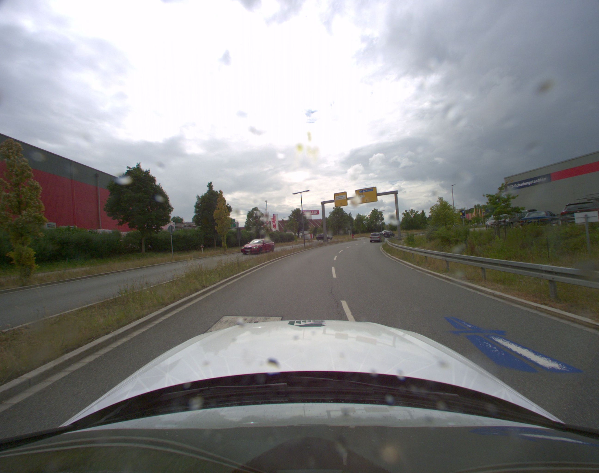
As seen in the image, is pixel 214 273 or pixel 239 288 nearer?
pixel 239 288

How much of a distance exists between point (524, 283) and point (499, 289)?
1.38m

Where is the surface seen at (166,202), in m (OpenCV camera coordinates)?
(-14.04, -3.31, 22.90)

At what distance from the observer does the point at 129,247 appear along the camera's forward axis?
970 inches

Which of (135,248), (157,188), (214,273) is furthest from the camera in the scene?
(135,248)

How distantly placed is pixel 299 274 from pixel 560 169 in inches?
1452

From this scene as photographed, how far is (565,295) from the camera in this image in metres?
4.79

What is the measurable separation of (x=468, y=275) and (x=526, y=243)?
13.1 meters

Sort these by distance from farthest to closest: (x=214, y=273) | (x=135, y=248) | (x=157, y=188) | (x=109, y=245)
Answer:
(x=135, y=248), (x=157, y=188), (x=109, y=245), (x=214, y=273)

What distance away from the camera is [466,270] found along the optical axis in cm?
908

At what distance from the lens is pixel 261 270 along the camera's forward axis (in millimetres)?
10290

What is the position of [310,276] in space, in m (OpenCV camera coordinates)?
(0.25, 1.56, 8.56)

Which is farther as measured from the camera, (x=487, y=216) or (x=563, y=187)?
(x=563, y=187)

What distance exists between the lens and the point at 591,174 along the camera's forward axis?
24.2 metres

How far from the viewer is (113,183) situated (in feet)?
67.7

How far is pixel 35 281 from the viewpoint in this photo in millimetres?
8545

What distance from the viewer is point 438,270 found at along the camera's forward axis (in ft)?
28.8

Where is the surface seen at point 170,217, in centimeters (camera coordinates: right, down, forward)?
(-1416, -183, 2380)

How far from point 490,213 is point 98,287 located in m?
24.8

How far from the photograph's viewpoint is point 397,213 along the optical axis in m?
30.6

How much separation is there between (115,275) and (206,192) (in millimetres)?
24618

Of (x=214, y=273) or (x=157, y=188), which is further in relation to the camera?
(x=157, y=188)

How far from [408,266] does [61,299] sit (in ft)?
42.4
